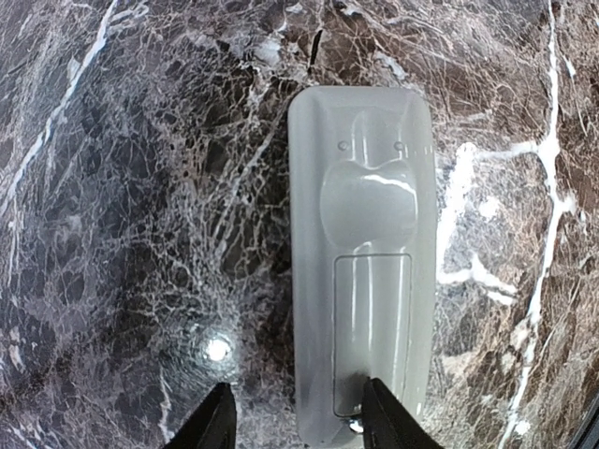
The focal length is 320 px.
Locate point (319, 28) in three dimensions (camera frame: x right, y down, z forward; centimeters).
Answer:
(1.1, -8.1, 11.4)

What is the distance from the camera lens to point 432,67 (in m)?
0.11

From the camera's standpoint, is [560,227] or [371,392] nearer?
[371,392]

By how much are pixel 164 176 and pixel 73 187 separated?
0.05 m

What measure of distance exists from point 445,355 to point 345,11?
0.15 meters

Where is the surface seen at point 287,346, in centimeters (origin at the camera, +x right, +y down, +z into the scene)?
(-0.1, 4.6, 11.7)

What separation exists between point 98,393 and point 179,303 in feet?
0.23

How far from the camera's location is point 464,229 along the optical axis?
0.375 feet

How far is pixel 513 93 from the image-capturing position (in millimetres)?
112

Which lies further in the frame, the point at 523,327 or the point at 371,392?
the point at 523,327

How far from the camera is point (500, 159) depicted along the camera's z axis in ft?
0.37

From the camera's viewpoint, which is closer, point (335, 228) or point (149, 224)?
point (335, 228)

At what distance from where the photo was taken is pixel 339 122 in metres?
0.09

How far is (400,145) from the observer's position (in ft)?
0.30

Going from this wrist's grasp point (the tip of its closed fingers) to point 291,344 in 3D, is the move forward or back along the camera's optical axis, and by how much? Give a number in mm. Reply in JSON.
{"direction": "forward", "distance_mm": 25}

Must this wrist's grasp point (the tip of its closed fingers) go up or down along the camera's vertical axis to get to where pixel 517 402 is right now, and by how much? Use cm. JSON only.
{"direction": "down", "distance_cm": 3.4}

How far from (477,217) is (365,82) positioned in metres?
0.07

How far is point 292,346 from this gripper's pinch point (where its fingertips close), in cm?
2.6

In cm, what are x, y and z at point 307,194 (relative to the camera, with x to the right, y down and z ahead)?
(0.5, -1.0, 9.6)

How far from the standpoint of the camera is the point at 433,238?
0.321 feet

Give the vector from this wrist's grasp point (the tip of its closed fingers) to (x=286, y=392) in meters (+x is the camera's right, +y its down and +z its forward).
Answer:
(-0.004, 0.013, 0.025)

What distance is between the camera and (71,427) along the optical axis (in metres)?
0.12

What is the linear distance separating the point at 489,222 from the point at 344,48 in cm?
9.2

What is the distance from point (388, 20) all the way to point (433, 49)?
23 millimetres

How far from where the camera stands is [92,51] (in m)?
0.12
